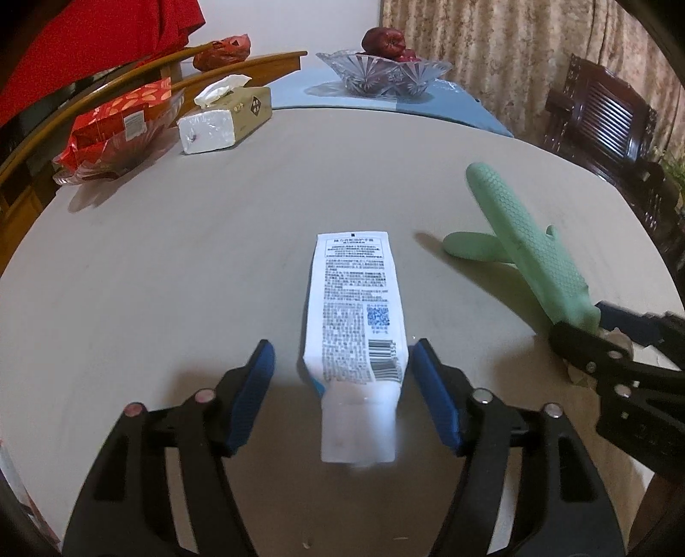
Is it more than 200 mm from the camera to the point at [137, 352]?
No
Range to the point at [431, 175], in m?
Approx. 0.220 m
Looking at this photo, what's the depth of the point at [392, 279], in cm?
Approx. 14.0 cm
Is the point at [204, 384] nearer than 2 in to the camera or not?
No
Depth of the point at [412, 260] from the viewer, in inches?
Approx. 6.2 in
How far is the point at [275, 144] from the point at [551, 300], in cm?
Approx. 29.8 cm
